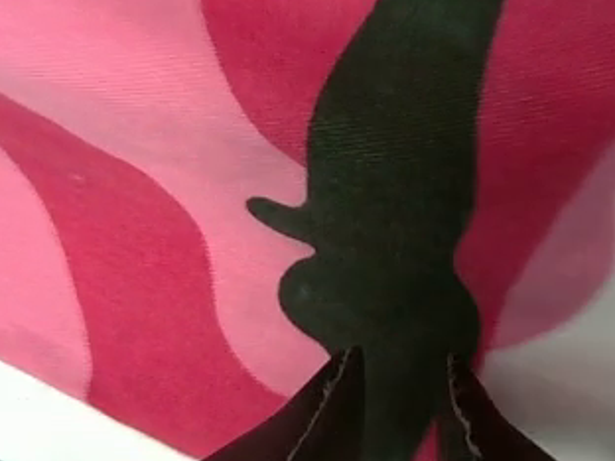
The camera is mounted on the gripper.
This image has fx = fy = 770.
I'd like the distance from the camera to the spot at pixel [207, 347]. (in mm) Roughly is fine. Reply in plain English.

I'd say 179 mm.

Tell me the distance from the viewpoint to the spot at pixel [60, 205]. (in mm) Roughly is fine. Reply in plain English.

It's about 175 mm away.

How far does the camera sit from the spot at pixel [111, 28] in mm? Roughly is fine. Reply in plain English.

The spot at pixel [111, 28] sits about 141 mm away.

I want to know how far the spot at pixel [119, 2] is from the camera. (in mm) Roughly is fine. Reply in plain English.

Looks like 137 mm.

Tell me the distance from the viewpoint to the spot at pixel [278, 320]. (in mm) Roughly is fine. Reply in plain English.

Its depth is about 165 mm.

